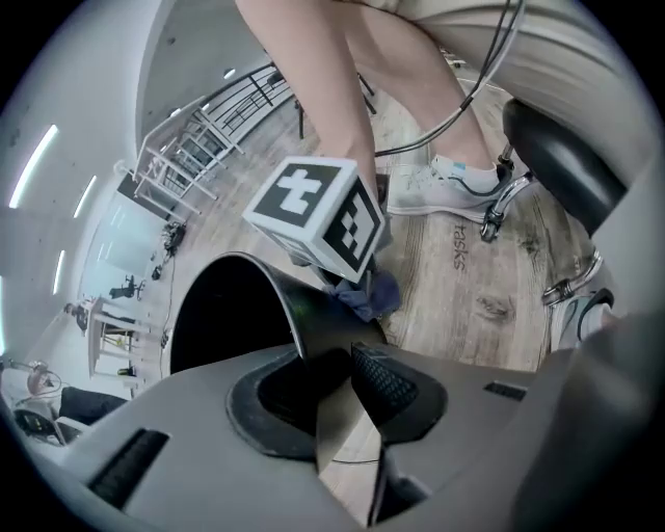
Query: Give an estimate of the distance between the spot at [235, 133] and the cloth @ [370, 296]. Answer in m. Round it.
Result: about 3.34 m
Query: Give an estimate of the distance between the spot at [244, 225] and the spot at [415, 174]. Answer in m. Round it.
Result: about 0.70 m
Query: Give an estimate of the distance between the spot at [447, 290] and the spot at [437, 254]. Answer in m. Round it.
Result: about 0.08 m
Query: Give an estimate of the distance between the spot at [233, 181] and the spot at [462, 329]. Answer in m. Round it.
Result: about 1.61 m
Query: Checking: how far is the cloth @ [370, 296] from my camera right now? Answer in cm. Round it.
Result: about 21 cm
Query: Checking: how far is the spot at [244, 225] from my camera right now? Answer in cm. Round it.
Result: about 67 cm
